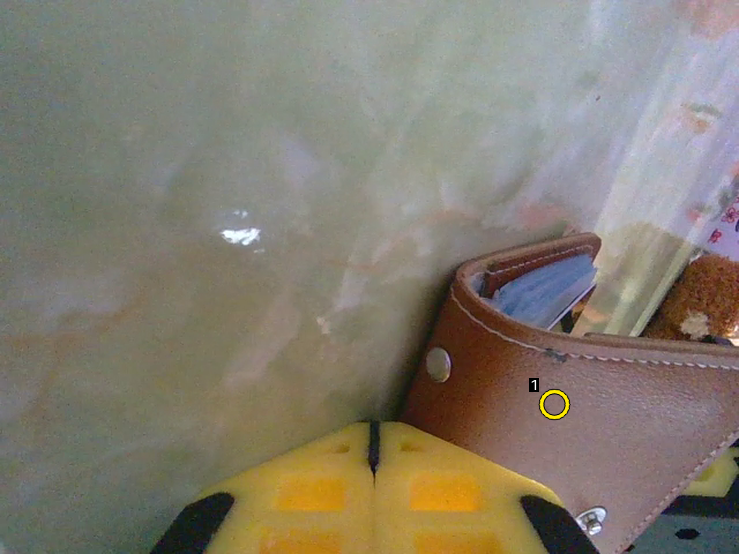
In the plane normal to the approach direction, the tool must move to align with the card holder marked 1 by 3.1 centimeters right and 1.5 centimeters up.
